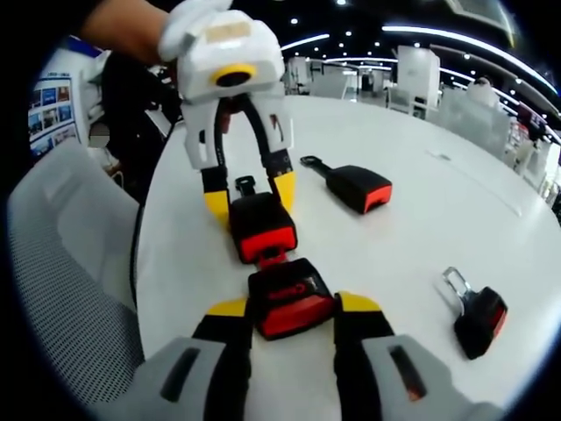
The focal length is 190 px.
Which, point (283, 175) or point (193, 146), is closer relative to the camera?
point (193, 146)

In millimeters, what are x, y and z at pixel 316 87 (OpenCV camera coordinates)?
(271, -1202, 1423)

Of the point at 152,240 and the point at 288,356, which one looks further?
the point at 152,240

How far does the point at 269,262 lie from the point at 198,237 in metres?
0.10

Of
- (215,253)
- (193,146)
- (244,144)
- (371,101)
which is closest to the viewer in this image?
(193,146)

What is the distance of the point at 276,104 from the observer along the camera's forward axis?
14.2cm

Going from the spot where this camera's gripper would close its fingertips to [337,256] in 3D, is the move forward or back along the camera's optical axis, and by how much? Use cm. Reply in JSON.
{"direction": "forward", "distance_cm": 2.7}

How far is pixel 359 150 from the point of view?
0.33 meters

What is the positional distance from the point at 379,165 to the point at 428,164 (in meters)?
0.13

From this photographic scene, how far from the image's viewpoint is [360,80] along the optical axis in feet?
14.02

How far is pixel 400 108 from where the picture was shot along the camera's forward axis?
7.257 feet

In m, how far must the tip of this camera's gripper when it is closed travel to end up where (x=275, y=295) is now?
0.03

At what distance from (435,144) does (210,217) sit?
607 mm

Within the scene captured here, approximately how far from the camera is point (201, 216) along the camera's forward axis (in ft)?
0.69

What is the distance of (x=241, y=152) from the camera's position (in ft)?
1.18

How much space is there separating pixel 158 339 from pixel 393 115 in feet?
3.42

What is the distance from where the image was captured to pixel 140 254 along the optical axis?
0.17 meters

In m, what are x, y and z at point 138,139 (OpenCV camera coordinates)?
(-0.795, -0.402, 0.684)

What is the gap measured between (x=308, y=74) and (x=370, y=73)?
6.572 feet

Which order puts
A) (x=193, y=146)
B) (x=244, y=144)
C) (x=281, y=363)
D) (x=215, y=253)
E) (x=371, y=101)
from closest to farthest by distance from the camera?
(x=281, y=363) → (x=193, y=146) → (x=215, y=253) → (x=244, y=144) → (x=371, y=101)

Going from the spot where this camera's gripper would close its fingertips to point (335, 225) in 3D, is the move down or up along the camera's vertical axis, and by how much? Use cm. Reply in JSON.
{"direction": "up", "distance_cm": 5.1}

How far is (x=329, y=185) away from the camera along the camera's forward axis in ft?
0.73

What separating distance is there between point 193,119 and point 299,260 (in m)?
0.14

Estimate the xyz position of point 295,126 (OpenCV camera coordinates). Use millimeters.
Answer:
(25, -253, 487)

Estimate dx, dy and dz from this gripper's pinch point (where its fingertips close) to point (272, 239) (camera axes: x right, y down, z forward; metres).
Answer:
(-0.016, -0.042, 0.018)

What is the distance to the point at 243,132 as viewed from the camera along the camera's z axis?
0.49 m

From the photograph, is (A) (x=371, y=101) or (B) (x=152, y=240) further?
(A) (x=371, y=101)
